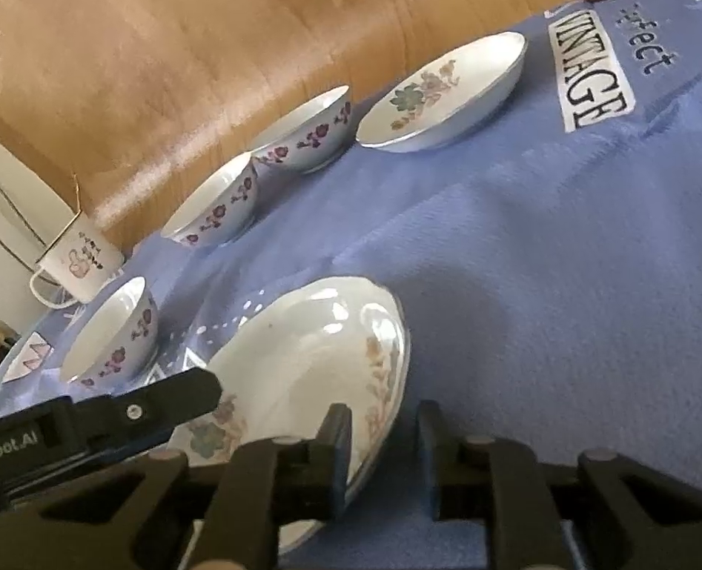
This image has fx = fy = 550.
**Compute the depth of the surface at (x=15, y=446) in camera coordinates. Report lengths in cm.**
Close to 13.3 centimeters.

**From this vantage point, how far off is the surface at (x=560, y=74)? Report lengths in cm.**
26.6 centimeters, roughly.

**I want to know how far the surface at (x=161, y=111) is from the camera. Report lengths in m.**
Around 0.603 meters.

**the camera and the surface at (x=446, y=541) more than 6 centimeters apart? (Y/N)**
Y

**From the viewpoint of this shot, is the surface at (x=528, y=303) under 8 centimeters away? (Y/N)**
N

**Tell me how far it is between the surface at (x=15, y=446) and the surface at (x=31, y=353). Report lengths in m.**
It comes to 0.558 meters.

